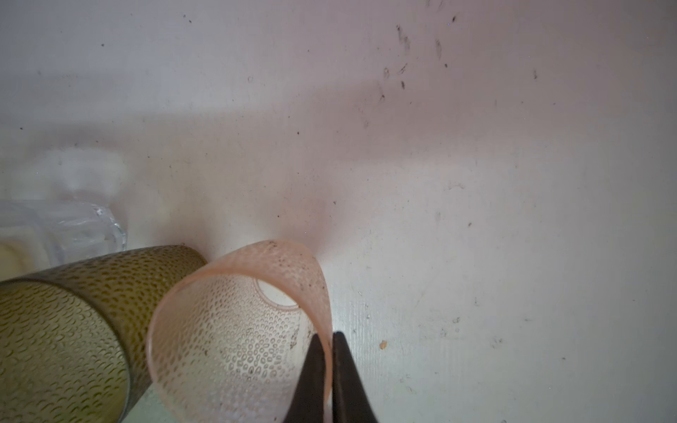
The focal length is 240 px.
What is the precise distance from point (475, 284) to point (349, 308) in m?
0.105

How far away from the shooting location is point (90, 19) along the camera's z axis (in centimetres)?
17.2

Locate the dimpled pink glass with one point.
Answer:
[226, 330]

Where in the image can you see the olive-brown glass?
[73, 322]

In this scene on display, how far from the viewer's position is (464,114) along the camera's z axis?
181mm

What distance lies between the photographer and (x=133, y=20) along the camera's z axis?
0.565ft

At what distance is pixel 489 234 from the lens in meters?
0.190

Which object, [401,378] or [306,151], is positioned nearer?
[306,151]

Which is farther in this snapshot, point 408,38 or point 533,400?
point 533,400

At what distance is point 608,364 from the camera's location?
208mm

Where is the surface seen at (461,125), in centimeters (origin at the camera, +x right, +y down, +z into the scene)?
(10.3, -6.2, 18.1)

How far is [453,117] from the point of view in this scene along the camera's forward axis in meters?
0.181

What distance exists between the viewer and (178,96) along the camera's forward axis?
0.178 metres

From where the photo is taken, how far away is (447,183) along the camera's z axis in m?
0.186

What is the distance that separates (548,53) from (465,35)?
0.063 metres

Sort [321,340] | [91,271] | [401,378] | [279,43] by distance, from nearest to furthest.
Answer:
[321,340]
[91,271]
[279,43]
[401,378]

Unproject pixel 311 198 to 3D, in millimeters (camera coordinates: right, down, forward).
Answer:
(-12, -9, 186)

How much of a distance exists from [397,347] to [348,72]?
211mm

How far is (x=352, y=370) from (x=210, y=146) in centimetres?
17.3
